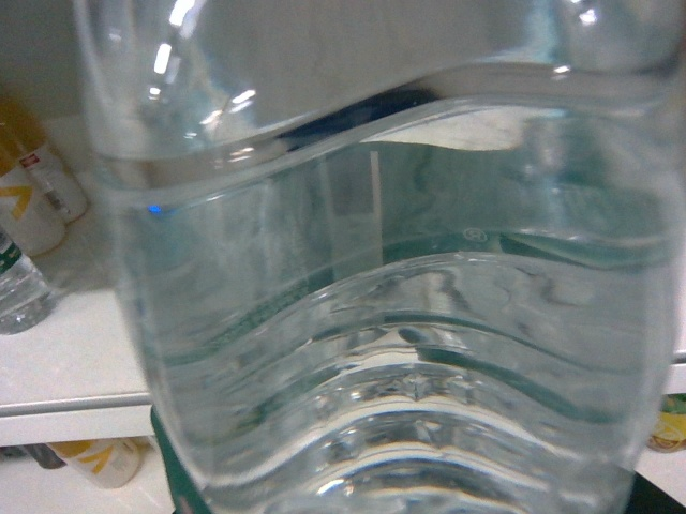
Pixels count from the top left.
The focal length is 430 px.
I'm trying to figure out if the point at x=65, y=417 or the point at x=134, y=474 is closer to the camera. Which? -> the point at x=65, y=417
Tell me: the point at x=57, y=459 or the point at x=180, y=494, which is nearer the camera? -> the point at x=180, y=494
What's the camera's distance to the point at x=128, y=392 in cm? -> 32.7 cm
Identify the one closer to the camera: the point at x=84, y=217 or the point at x=84, y=292. -> the point at x=84, y=292
